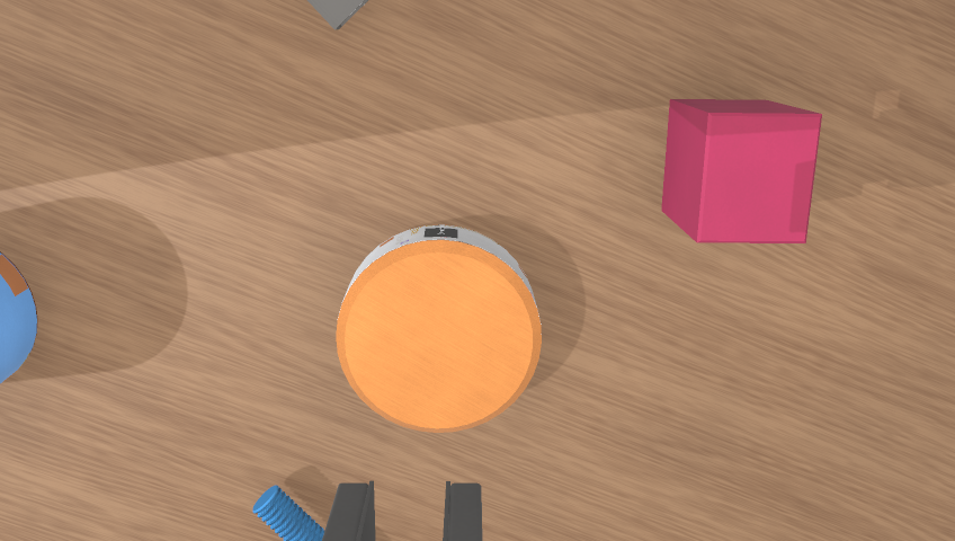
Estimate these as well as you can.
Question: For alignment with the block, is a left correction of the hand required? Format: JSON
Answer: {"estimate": false}

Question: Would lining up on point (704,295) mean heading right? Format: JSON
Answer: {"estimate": true}

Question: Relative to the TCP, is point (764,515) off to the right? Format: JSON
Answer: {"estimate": true}

